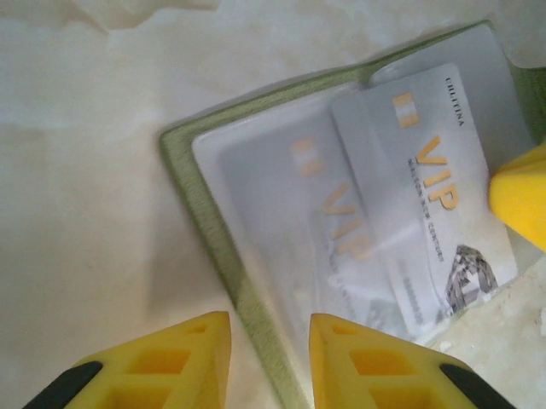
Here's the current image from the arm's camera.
At what distance from the camera does the silvery-white VIP credit card near [426, 187] appear? Answer in a sentence. Relative to the camera, the silvery-white VIP credit card near [426, 187] sits at a depth of 4.7 inches.
depth from camera for the card holder near [213, 247]
Answer in a sentence. Along the camera's viewing axis, the card holder near [213, 247] is 4.0 inches out.
how far apart the card holder near [213, 247] and the silvery-white VIP credit card near [426, 187]
Answer in a sentence. A straight line from the card holder near [213, 247] to the silvery-white VIP credit card near [426, 187] would be 3.0 inches long.
